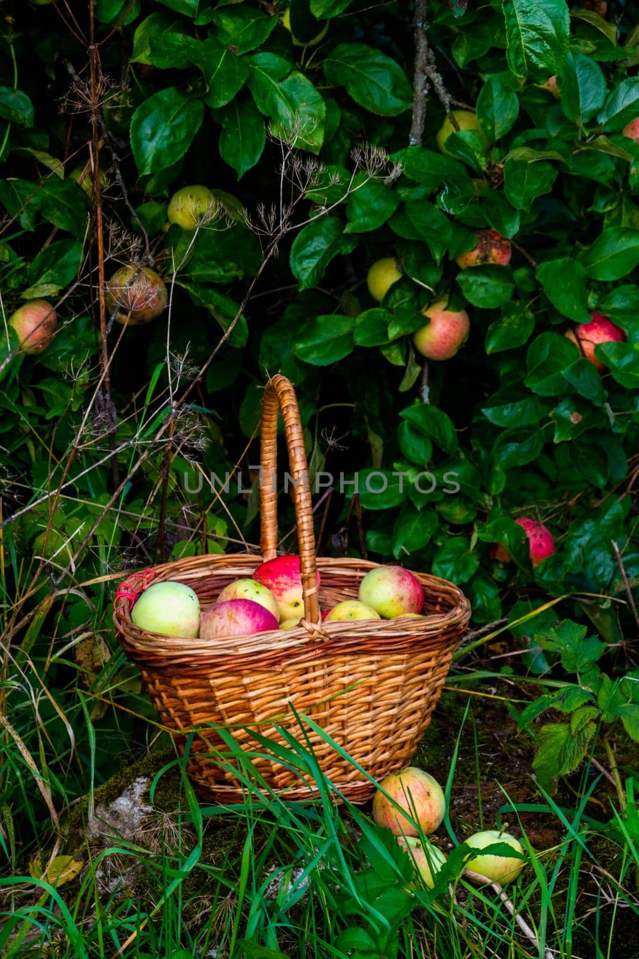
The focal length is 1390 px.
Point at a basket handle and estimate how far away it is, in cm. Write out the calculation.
Pixel: (300, 486)
Edges: (273, 377), (309, 623)
Apparent size = √((309 − 273)² + (623 − 377)²) = 249 px
True size ≈ 23.2 cm
Distance from the camera = focal length × true size ÷ apparent size = 1390 × 23.2 ÷ 249 = 129.5 cm
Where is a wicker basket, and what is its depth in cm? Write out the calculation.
Pixel: (295, 661)
Edges: (220, 557), (387, 773)
Apparent size = √((387 − 220)² + (773 − 557)²) = 273 px
True size ≈ 25.2 cm
Distance from the camera = focal length × true size ÷ apparent size = 1390 × 25.2 ÷ 273 = 128.3 cm
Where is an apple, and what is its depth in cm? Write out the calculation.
Pixel: (236, 620)
Edges: (199, 623), (273, 616)
Apparent size = √((273 − 199)² + (623 − 616)²) = 74 px
True size ≈ 7.1 cm
Distance from the camera = focal length × true size ÷ apparent size = 1390 × 7.1 ÷ 74 = 133.4 cm
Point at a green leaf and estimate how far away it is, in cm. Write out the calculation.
Pixel: (369, 79)
Edges: (330, 53), (411, 106)
Apparent size = √((411 − 330)² + (106 − 53)²) = 97 px
True size ≈ 11.0 cm
Distance from the camera = focal length × true size ÷ apparent size = 1390 × 11.0 ÷ 97 = 157.6 cm
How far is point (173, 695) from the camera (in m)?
1.28
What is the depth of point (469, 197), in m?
1.55
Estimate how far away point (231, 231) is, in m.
1.67
